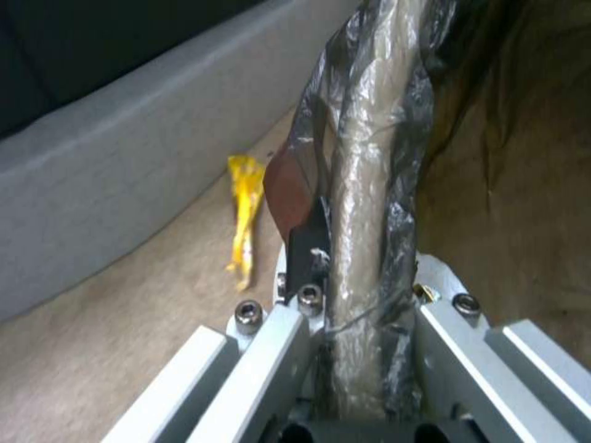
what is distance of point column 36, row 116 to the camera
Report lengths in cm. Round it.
31 cm.

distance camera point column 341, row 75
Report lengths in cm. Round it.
12 cm.

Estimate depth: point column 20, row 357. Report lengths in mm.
391 mm.

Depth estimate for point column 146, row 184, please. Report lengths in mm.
414 mm.

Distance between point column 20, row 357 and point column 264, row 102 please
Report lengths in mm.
449 mm.

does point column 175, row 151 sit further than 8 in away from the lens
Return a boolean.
True

